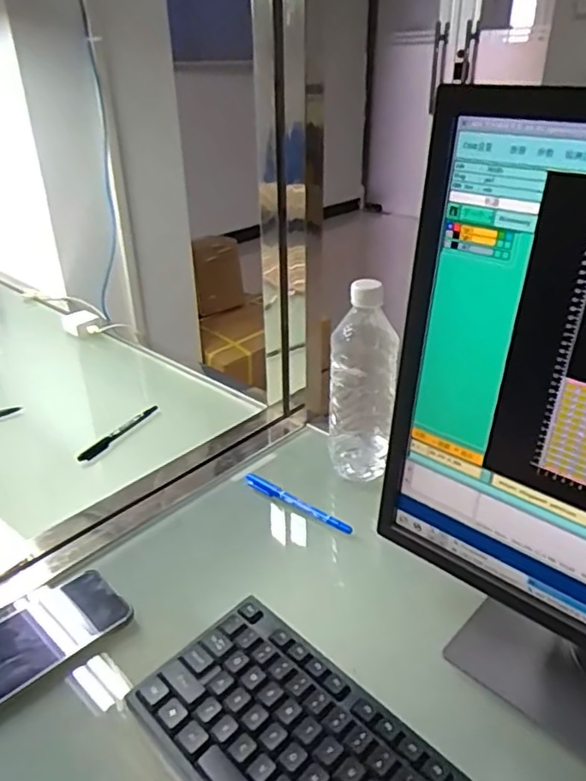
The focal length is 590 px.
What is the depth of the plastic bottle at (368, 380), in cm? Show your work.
Edges: (367, 279), (359, 482)
Actual span across the line of sight ≈ 22.5 cm
Apparent span = √((367 − 359)² + (482 − 279)²) = 203 px
Depth = focal length × actual span ÷ apparent span = 590 × 22.5 ÷ 203 = 65.4 cm
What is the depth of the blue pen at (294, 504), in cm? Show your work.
Edges: (245, 476), (351, 534)
Actual span across the line of sight ≈ 13.0 cm
Apparent span = √((351 − 245)² + (534 − 476)²) = 121 px
Depth = focal length × actual span ÷ apparent span = 590 × 13.0 ÷ 121 = 63.4 cm
